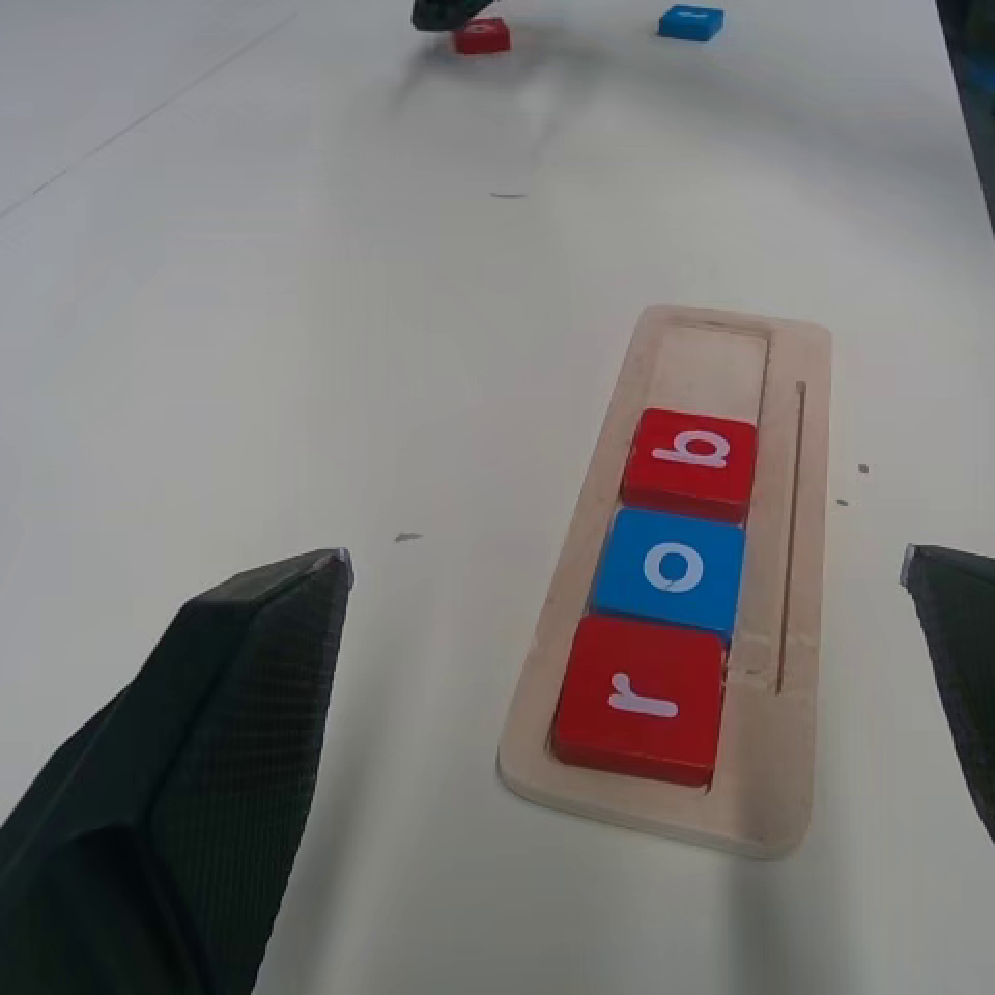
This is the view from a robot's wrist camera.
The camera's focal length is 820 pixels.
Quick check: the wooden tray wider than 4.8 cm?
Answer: Yes
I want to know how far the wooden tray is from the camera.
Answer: The depth is 25.5 cm.
